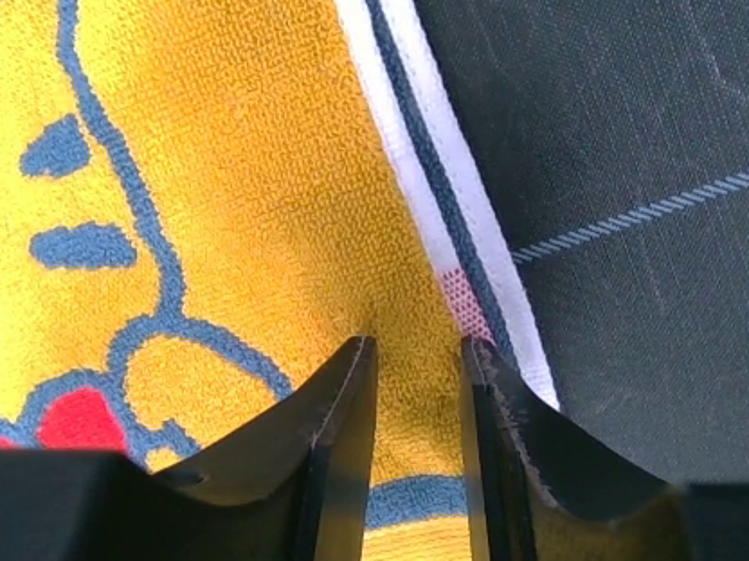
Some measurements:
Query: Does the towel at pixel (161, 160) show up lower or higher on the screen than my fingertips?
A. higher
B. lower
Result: A. higher
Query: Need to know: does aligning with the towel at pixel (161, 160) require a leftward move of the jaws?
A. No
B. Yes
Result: B. Yes
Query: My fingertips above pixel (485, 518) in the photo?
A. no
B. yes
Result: B. yes
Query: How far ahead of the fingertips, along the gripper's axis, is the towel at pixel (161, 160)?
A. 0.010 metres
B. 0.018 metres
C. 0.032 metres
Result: C. 0.032 metres
